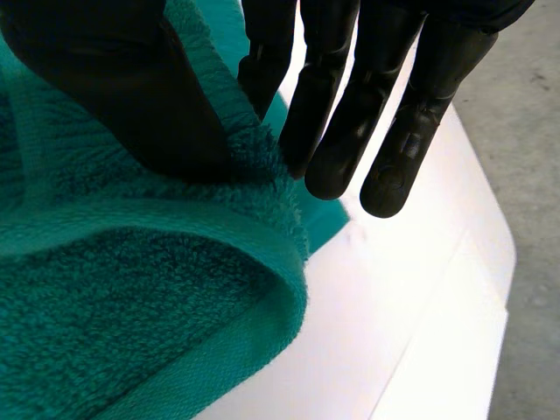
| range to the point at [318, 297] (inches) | 8.3 |
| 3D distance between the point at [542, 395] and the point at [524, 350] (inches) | 3.8 |
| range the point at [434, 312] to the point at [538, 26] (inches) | 15.9 |
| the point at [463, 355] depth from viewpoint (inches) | 12.4 |
